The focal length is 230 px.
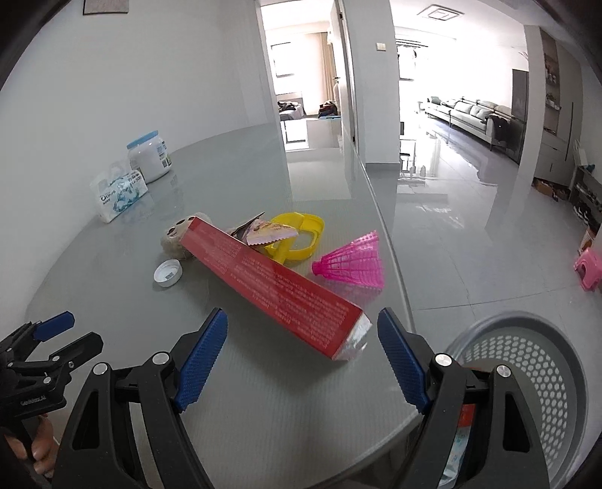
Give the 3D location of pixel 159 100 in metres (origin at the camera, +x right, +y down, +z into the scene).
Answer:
(-0.773, -0.848, 0.856)

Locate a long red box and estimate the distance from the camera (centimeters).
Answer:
[275,286], 15.6 centimeters

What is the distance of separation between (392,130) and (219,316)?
2.388m

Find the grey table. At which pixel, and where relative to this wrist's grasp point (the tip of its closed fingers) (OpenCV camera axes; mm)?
[263,395], offset (-30, 70, 24)

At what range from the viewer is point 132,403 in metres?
0.141

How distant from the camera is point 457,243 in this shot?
1290 millimetres

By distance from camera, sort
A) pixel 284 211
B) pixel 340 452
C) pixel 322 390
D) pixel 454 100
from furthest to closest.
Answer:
pixel 454 100, pixel 284 211, pixel 322 390, pixel 340 452

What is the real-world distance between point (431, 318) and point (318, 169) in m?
0.902

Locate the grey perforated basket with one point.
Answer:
[527, 376]

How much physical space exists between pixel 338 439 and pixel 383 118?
2.364 m

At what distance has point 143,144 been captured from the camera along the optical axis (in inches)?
21.47

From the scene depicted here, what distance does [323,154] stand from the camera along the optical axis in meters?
0.532

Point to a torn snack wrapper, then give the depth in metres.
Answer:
(269, 231), 0.187 metres

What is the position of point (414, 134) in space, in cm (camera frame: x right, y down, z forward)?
(196.8, -214.9, 329.5)

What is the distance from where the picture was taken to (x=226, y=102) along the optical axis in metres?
1.614

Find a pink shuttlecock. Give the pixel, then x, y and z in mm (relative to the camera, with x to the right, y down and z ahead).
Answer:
(356, 261), at (48, 5, 200)

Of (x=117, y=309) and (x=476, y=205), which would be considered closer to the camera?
(x=117, y=309)

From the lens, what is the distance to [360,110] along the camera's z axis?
180.9cm

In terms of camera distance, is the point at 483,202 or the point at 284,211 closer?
the point at 284,211

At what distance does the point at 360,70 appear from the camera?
151.9 cm

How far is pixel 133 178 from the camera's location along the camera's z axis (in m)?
0.490

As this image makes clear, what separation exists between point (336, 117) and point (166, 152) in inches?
128.11
